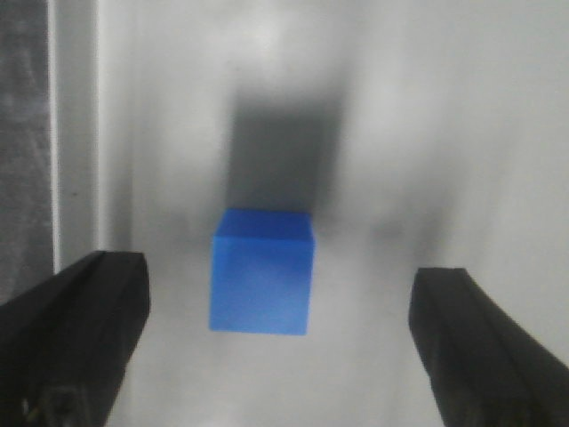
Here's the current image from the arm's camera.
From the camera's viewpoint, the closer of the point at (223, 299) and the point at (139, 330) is the point at (139, 330).
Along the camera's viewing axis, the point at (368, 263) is 0.189 meters out.
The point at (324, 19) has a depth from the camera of 0.165 meters.
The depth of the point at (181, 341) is 0.197 meters.
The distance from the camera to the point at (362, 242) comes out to 0.187 meters.
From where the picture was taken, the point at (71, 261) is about 0.178 meters away.
